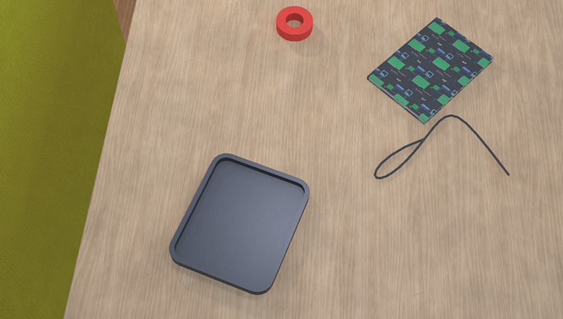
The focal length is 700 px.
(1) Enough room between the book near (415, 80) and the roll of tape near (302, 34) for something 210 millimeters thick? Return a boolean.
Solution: false
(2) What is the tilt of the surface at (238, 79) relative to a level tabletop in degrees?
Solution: 0
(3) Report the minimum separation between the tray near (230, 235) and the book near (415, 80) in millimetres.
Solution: 222
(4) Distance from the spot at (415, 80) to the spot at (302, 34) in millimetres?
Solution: 211
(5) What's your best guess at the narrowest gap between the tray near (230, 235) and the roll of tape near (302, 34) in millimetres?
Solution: 254
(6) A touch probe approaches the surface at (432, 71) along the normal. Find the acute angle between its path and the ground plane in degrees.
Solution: 90
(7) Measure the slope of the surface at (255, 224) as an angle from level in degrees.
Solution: 0
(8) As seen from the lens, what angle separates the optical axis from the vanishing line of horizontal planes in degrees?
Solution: 61
